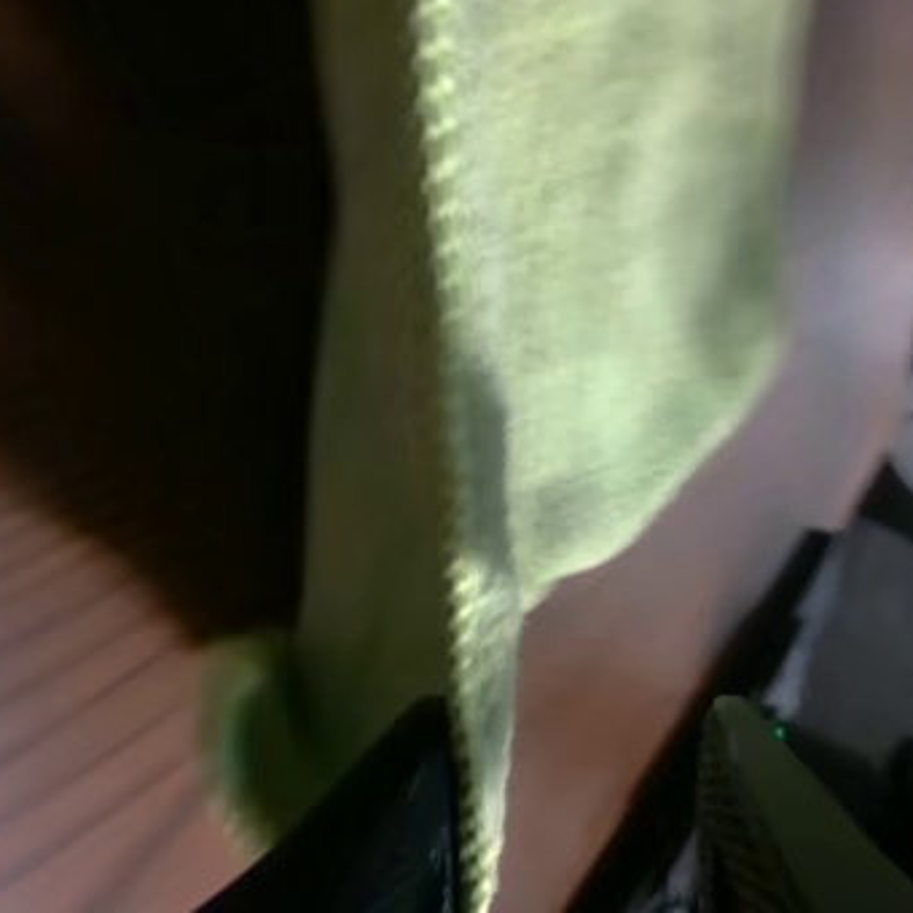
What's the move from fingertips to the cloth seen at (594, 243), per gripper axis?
You'd move 0.6 cm to the right, 1.6 cm up and 15.7 cm forward.
